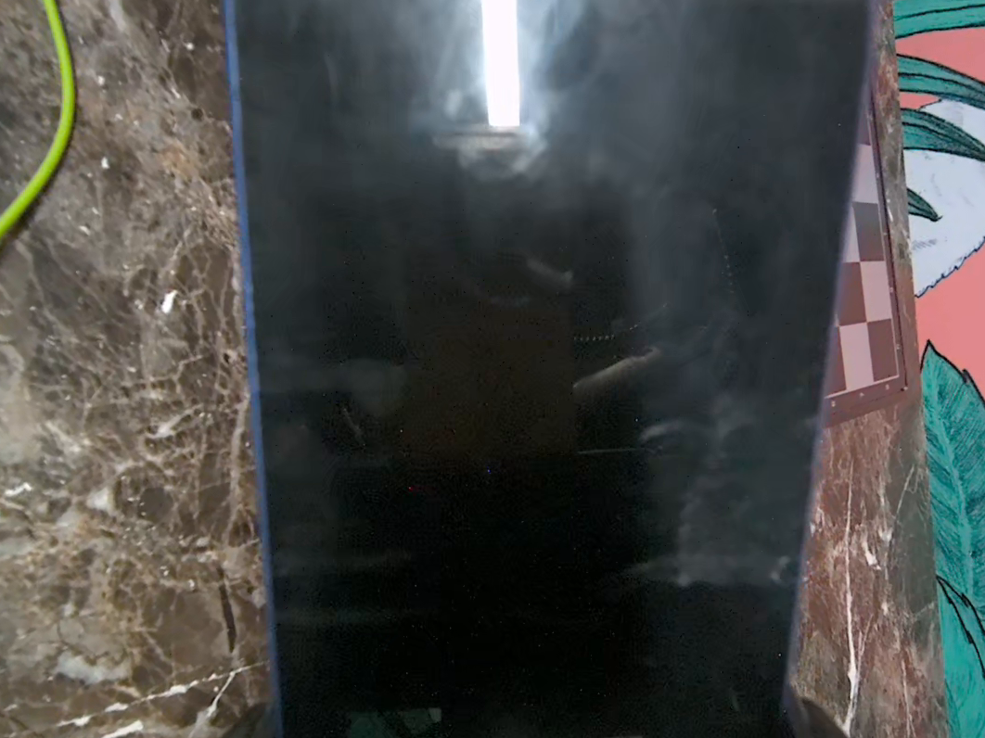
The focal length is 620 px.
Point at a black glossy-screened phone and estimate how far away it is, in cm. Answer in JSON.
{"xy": [551, 90], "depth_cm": 6.8}
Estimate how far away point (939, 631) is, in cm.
45.0
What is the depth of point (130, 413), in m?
0.159
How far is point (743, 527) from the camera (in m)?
0.081
